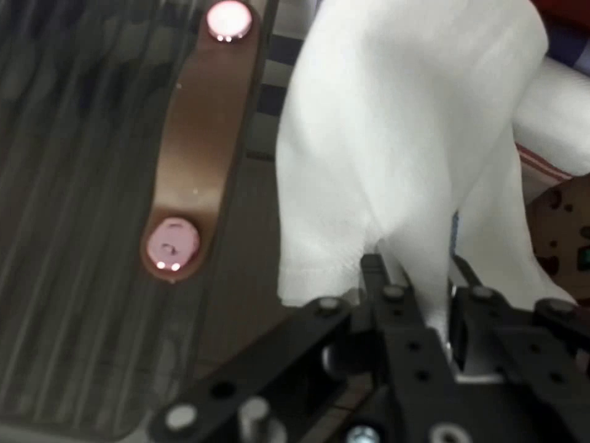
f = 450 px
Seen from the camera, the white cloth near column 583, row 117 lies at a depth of 21.1 cm.
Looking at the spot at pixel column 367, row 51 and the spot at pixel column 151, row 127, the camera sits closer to the spot at pixel column 367, row 51.
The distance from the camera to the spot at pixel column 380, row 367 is 10.7 cm.
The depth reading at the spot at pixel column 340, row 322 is 11.4 cm.
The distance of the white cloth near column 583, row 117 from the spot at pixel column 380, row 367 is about 18.1 cm.
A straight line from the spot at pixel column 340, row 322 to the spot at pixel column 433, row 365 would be 2.9 cm long.
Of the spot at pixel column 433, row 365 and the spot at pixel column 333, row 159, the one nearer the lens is the spot at pixel column 433, row 365.
